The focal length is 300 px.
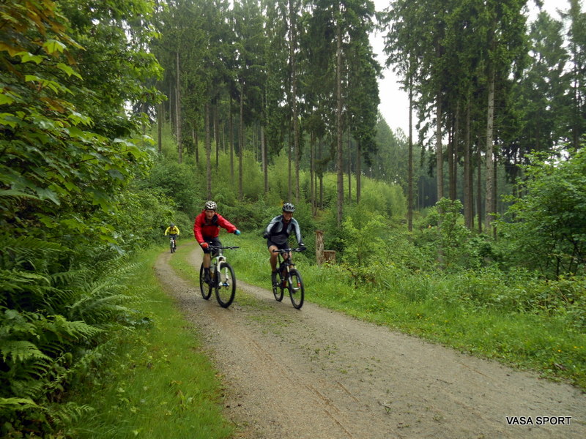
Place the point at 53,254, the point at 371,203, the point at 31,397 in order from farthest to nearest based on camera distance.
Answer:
the point at 371,203, the point at 53,254, the point at 31,397

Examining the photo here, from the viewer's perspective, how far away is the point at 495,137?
81.5 feet

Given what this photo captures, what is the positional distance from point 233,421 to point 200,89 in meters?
30.6

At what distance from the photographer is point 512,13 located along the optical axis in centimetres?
1633

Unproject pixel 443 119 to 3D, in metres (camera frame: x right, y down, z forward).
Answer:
(12.09, -8.03, 24.31)

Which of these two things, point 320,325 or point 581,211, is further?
point 581,211

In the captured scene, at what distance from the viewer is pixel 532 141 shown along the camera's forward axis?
2967 centimetres

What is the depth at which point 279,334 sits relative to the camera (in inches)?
206

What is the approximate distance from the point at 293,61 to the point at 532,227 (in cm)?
2234

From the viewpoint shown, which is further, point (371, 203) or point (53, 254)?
point (371, 203)

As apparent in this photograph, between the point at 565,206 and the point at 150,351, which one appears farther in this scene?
the point at 565,206

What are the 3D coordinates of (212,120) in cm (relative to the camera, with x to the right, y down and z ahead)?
(-1148, -1407, 4294)

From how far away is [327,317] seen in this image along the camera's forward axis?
642 centimetres

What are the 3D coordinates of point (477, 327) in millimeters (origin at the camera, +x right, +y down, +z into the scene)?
(3296, 1933, 5418)

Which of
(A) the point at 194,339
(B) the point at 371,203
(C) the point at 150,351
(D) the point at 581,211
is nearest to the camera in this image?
(C) the point at 150,351

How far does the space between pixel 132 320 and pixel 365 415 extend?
357cm

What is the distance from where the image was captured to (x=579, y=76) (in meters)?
26.7

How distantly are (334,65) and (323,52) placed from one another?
1.43 m

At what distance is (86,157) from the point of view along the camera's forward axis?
8.88ft

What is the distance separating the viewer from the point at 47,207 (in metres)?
3.26

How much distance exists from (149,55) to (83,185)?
3.28 metres

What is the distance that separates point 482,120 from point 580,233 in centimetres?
1558

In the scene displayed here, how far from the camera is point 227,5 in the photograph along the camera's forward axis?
32.9 meters
